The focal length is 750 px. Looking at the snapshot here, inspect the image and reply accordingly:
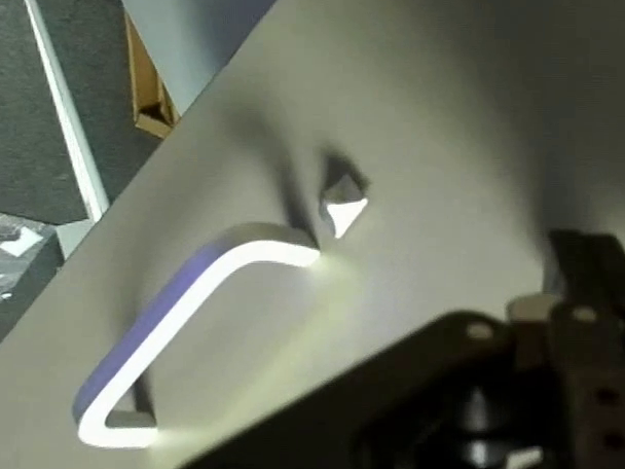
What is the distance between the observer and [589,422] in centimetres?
9.0

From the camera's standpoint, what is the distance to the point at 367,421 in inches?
3.98

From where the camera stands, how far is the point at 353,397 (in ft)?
0.35

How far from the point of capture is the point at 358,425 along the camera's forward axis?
3.97 inches

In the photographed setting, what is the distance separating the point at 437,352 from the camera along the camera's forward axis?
117 millimetres

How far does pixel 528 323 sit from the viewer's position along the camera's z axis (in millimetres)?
126

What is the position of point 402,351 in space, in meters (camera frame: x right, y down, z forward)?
(0.014, 0.018, 0.118)

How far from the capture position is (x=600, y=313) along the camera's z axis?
12.8 centimetres

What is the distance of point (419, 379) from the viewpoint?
11.0 cm

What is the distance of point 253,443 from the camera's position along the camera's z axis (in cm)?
10.0
